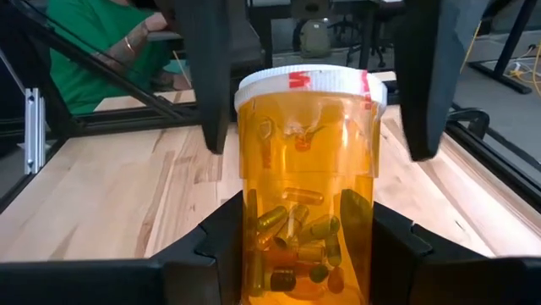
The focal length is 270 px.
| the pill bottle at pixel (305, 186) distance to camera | 7 centimetres |
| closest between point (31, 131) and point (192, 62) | point (192, 62) |
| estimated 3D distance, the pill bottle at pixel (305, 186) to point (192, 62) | 6 centimetres |
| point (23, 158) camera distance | 50 centimetres |
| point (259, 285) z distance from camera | 7 centimetres |
